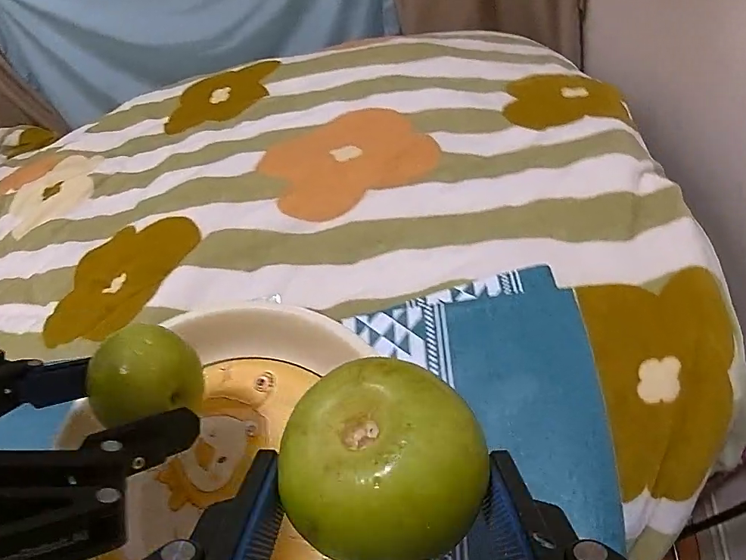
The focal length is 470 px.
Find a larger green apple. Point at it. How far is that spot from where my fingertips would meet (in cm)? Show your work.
Where the fingertips would meet: at (384, 474), depth ≈ 12.9 cm
Larger green apple: at (385, 452), depth ≈ 9.2 cm
Forward = object depth - fingertip depth = 9.2 - 12.9 = -3.7 cm
Right of the fingertips ≈ 0.0 cm
Down from the fingertips ≈ -1.5 cm
Distance = √(forward² + right² + down²) = √((-3.7)² + 0.0² + (-1.5)²) = 4.0 cm
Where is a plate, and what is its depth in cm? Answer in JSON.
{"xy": [263, 356], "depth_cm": 24.9}
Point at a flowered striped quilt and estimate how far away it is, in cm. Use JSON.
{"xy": [351, 178], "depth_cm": 65.1}
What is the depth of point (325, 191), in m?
0.644
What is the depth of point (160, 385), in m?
0.175
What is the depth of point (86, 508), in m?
0.107
